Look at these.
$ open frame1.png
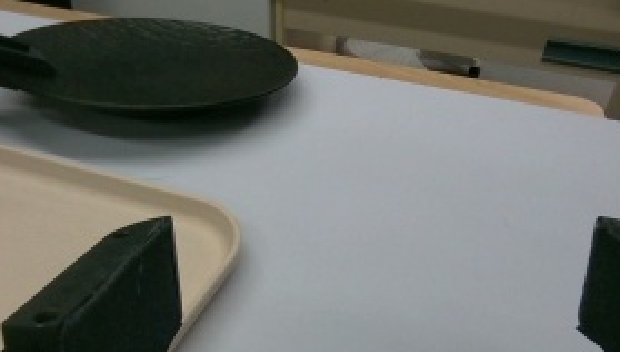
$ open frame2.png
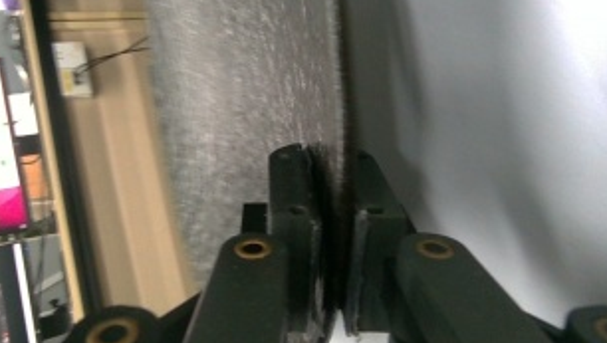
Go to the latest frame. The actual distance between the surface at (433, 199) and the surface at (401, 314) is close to 4.0 cm.
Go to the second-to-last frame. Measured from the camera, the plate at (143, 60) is 41.1 cm away.
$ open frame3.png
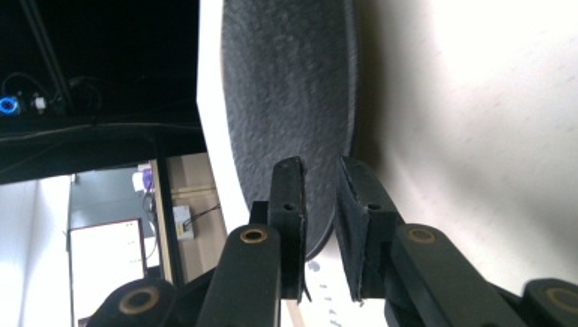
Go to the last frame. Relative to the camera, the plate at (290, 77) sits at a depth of 19.0 cm.
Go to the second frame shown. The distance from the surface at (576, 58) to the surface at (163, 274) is 122.0 cm.
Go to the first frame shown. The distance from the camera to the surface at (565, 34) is 125.3 cm.
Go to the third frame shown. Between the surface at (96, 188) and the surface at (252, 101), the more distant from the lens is the surface at (96, 188).
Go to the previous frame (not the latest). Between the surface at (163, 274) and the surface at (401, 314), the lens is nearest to the surface at (401, 314).
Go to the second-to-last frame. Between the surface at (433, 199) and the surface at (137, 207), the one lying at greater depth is the surface at (137, 207).
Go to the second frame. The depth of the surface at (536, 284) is 8.8 cm.
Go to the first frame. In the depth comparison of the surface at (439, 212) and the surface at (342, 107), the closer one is the surface at (439, 212).
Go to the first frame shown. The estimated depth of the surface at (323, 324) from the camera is 19.7 cm.
